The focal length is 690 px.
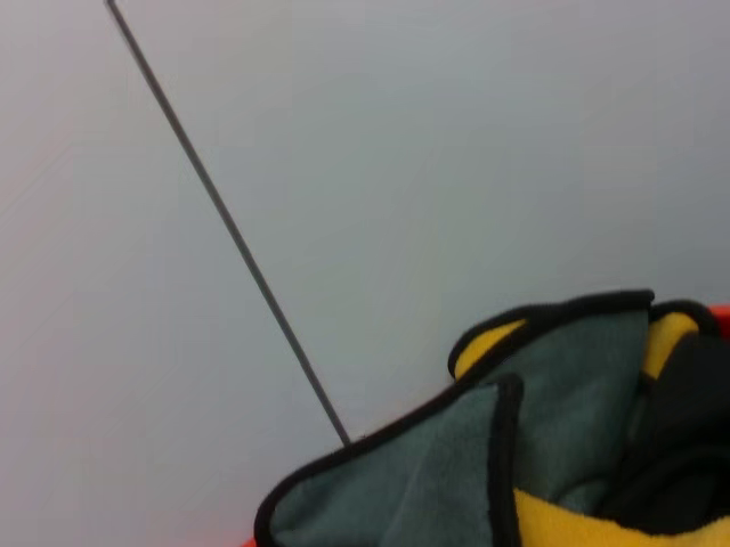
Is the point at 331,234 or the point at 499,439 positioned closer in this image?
the point at 499,439

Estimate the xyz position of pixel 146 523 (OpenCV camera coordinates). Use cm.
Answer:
(-9.8, 11.5, 32.5)

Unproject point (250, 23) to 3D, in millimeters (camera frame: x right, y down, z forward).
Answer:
(-51, -122, 335)

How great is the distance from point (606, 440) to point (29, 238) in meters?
0.259

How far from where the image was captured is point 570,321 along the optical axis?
0.304 metres

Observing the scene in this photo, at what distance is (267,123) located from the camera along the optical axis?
336mm

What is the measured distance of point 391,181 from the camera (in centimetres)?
35.1

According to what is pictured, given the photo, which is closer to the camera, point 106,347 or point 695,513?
point 695,513

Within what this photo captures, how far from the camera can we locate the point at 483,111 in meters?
0.366

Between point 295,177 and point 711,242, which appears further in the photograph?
point 711,242

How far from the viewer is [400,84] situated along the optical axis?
0.354 m

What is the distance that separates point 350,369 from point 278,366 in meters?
0.035

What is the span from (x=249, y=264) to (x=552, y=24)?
0.689ft

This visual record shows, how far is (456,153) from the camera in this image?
36.1 cm

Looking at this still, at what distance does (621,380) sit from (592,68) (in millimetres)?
188

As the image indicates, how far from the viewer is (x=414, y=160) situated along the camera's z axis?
355 mm

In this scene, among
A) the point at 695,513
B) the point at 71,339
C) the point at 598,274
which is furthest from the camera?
the point at 598,274

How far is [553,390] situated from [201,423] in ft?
0.533

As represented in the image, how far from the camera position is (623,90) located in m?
0.390

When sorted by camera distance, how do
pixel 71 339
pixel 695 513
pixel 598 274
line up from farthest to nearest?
1. pixel 598 274
2. pixel 71 339
3. pixel 695 513

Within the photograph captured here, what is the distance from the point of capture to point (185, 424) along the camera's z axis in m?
0.329

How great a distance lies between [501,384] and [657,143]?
0.637 ft

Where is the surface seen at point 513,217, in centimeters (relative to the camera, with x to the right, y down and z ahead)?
(8.3, -3.2, 36.9)
